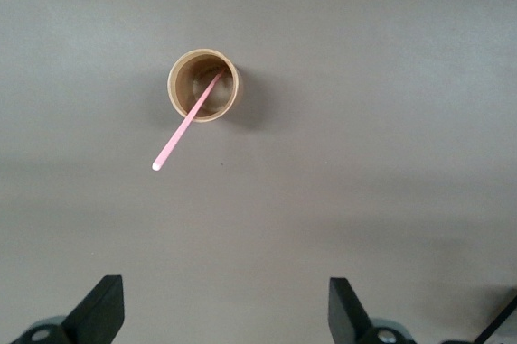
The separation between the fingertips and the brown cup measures 13.2 inches.
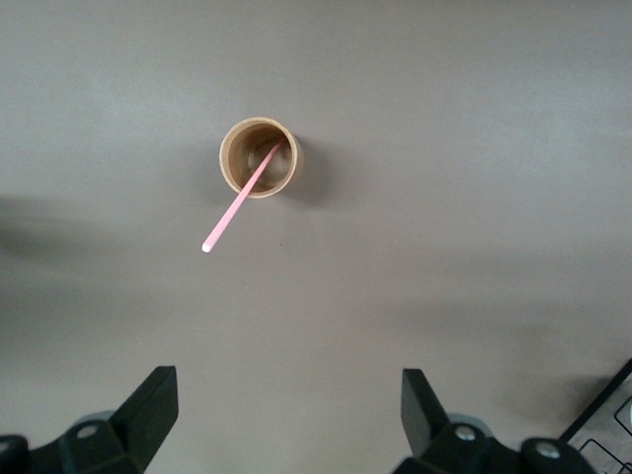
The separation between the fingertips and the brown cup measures 14.3 inches.
